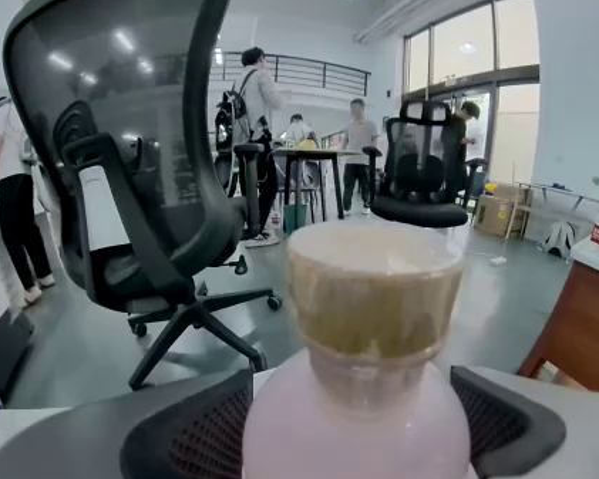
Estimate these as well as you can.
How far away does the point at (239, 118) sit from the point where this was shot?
1.49 m.
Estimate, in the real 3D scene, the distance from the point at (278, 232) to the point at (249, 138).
0.95 m.
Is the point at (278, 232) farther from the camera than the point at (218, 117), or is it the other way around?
The point at (278, 232).
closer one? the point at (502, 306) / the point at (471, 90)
The point at (502, 306).
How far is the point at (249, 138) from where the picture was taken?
1.56 m.
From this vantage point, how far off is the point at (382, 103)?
5.00 m.
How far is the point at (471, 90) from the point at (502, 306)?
4.50 m.
